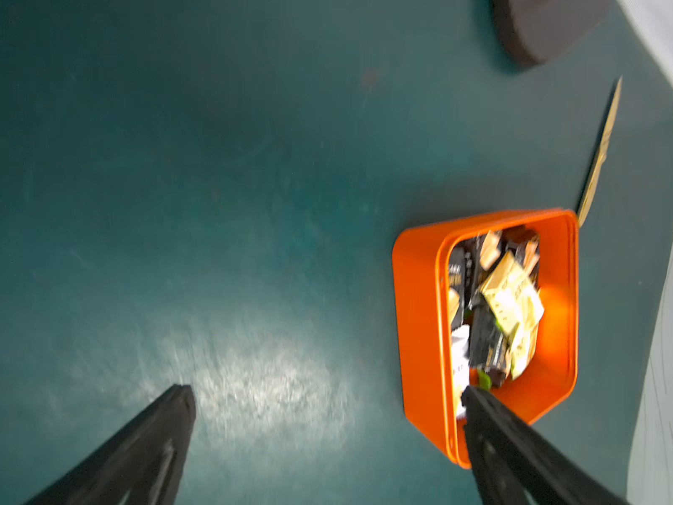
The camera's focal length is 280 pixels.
Is it the case that the spot at pixel 542,159 is closer to the camera than the spot at pixel 506,466? (Y/N)
Answer:
N
Depth estimate for the spot at pixel 343,67, please.
Answer:
Estimated at 21.4 cm.
How far into the scene is the spot at pixel 43,318, counting from the camera?
Answer:
15.0 cm, roughly.
So how far away from us is the spot at pixel 50,473 in this picture?
Answer:
Around 15.8 cm.
The spot at pixel 202,437 is it farther from camera than the spot at pixel 490,168? (Y/N)
Answer:
N
How far would I have to move to get from the spot at pixel 506,466 to the spot at pixel 542,159 in a straight line?
Answer:
Straight line: 36.2 cm.
